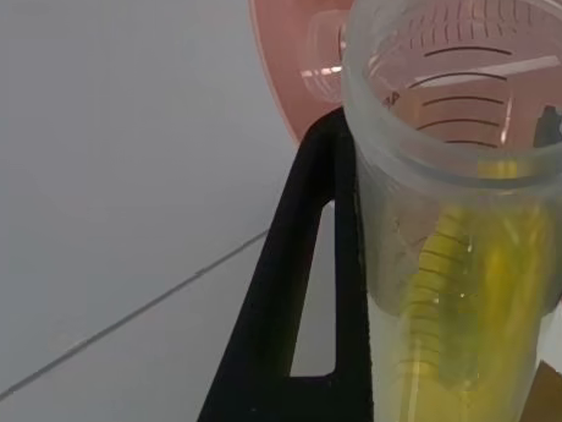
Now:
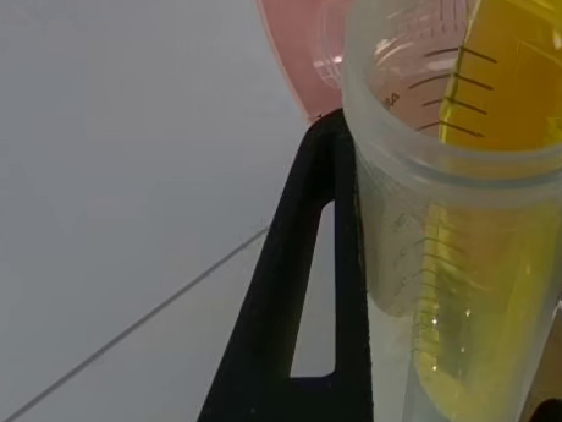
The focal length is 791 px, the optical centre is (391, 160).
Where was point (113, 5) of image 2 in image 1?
[104, 6]
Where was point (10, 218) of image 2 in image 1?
out of view
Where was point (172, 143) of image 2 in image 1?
[150, 152]
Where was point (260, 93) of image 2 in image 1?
[241, 111]
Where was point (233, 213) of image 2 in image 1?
[204, 231]
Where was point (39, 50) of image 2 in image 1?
[27, 43]
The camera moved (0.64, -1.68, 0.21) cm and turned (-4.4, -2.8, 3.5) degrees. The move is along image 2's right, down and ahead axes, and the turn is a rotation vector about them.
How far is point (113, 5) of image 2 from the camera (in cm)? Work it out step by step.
Same point in image 1: (104, 6)
Lens distortion: small
With the camera's turn undone = (104, 6) rotated by (4.4, 2.8, -3.5) degrees = (132, -38)
Parallax in y = -38 - 5 = -43 px
Pixels from centre = -38 - 160 = -198 px
Depth = (focal length * move down - pixels from centre * move ahead) / parallax = (791 * (-1.68) - (-198) * 0.21) / (-43) = (-1328.88 - (-41.58)) / (-43) = -1287.3 / (-43) = 29.9 cm
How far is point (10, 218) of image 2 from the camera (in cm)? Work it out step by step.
Same point in image 1: out of view, so can't triangulate
Estimated depth ~ 30.5 cm
